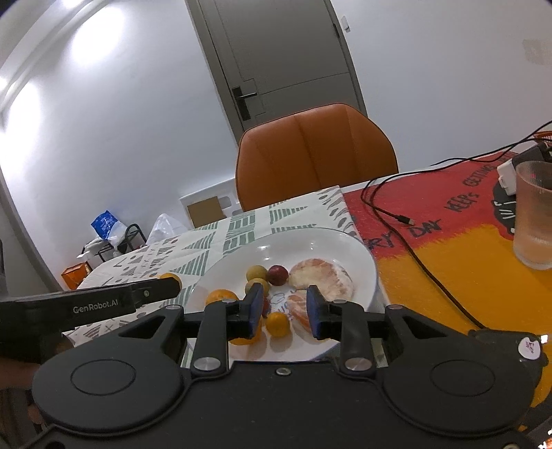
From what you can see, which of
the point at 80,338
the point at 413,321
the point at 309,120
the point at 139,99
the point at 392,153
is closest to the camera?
the point at 413,321

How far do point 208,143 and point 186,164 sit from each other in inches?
8.61

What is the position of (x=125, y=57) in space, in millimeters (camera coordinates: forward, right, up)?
(1281, -1144, 1232)

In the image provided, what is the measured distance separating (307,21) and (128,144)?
151.9cm

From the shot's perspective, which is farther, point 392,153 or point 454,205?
point 392,153

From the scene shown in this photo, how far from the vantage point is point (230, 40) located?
1.313 metres

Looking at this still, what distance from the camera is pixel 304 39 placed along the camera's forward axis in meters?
1.328

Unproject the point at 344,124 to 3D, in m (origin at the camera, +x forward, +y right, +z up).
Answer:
(0.728, 0.184, 0.315)

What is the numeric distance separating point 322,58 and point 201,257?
5.069 feet

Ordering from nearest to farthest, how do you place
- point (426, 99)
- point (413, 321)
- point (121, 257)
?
point (413, 321)
point (121, 257)
point (426, 99)

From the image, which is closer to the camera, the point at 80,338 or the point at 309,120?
the point at 80,338

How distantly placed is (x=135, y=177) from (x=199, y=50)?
1034 millimetres

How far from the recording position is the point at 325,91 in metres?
1.492

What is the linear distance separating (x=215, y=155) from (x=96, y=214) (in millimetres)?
1228

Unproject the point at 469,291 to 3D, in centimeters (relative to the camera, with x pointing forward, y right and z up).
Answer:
(20.6, 18.7, -6.4)

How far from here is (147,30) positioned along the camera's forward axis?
1.212 m

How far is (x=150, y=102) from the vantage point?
146.3 centimetres

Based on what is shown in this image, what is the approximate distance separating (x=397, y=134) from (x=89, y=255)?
2.429m

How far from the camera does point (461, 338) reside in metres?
0.058

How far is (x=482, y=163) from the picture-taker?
0.421m

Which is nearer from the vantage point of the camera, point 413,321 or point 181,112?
point 413,321

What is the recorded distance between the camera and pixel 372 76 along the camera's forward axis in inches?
48.26

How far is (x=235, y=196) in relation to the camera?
1.772 metres
